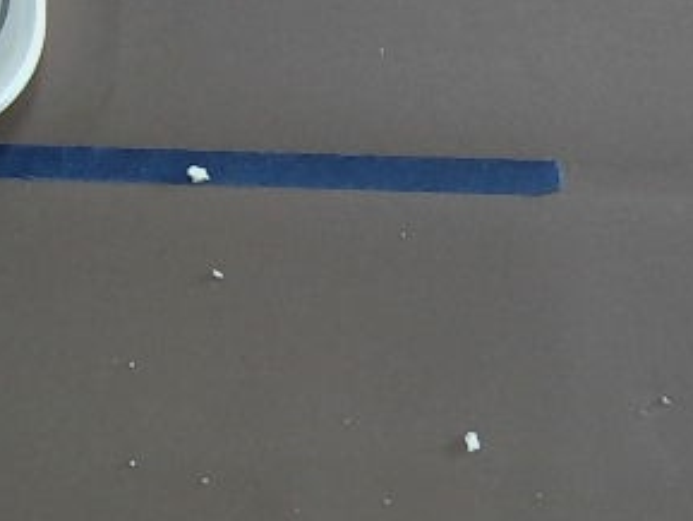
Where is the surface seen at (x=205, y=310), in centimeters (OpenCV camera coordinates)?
(-3.9, 1.4, 30.7)

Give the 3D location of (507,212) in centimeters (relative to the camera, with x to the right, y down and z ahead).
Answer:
(4.4, -1.3, 31.1)

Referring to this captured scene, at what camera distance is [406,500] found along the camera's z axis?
301 mm

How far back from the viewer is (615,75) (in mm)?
316

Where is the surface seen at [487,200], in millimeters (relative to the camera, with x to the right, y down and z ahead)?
(39, -16, 312)

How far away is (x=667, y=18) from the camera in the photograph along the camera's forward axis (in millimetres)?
318

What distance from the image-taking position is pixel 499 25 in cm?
31.8

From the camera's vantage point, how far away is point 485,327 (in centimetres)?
30.7

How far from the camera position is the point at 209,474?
302mm

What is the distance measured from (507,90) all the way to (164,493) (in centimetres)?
14.7

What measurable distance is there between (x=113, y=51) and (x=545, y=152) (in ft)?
0.405

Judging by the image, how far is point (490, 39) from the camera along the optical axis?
317 millimetres

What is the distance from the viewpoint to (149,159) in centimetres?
31.2

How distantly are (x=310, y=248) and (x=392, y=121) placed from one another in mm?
42

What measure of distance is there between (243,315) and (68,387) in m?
0.052

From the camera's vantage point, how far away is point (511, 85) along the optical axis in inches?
12.43

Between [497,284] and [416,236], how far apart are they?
26 millimetres

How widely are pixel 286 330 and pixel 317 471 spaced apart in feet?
0.132
